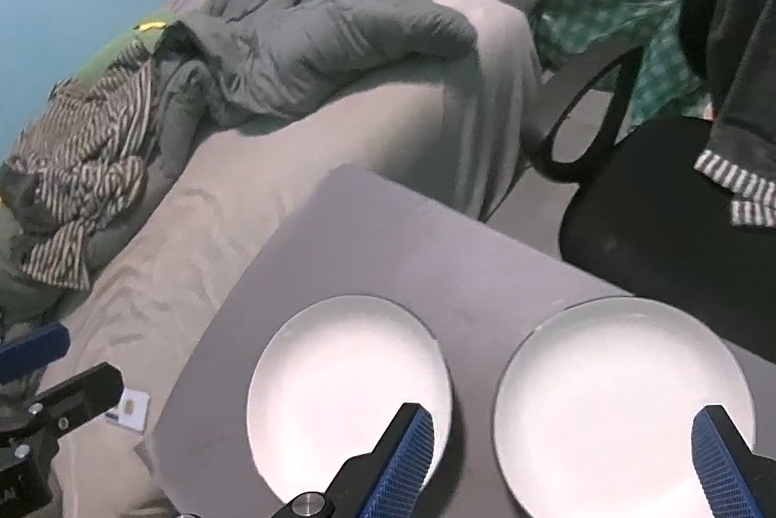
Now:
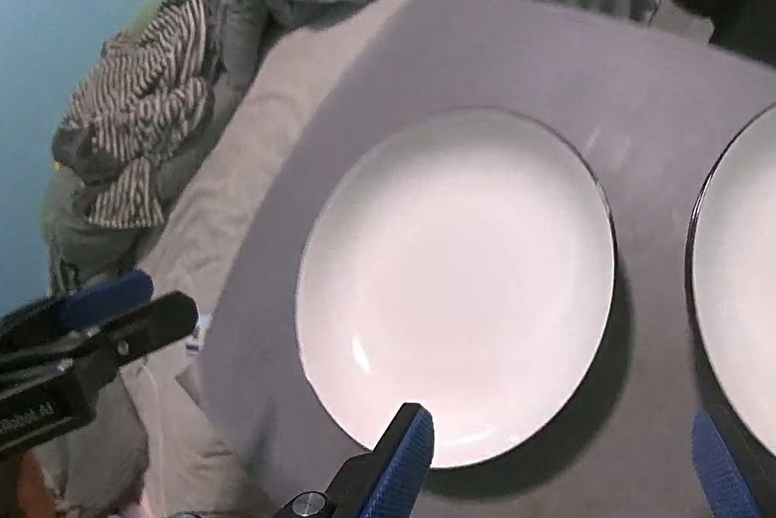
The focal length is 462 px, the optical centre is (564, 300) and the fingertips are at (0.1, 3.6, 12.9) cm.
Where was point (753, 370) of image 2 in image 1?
[535, 482]
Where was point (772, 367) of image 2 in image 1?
[550, 482]
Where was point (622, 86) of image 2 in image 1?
[469, 281]
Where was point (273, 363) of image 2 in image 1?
[219, 452]
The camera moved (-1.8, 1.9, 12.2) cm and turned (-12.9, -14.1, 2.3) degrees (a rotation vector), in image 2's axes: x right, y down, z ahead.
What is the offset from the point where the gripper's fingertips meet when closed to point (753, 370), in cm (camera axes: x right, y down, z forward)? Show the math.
Same point in image 1: (535, 482)
Lens distortion: too large to triangulate
Depth by eye ≈ 15.7 cm
Right of the camera ≈ 6.9 cm
Down from the camera ≈ 2.6 cm
From the fingertips = (right, down, depth) − fingertips = (6.9, 2.6, 15.7) − (0.1, 3.6, 12.9) = (6.8, -1.0, 2.8) cm
Would the fingertips close on that exact spot? no
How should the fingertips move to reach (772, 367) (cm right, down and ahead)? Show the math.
Same point in image 1: (550, 482)
Lens distortion: too large to triangulate
Depth by eye ≈ 16.1 cm
Right of the camera ≈ 7.9 cm
Down from the camera ≈ 2.5 cm
From the fingertips = (right, down, depth) − fingertips = (7.9, 2.5, 16.1) − (0.1, 3.6, 12.9) = (7.8, -1.1, 3.2) cm
Would the fingertips close on that exact spot? no
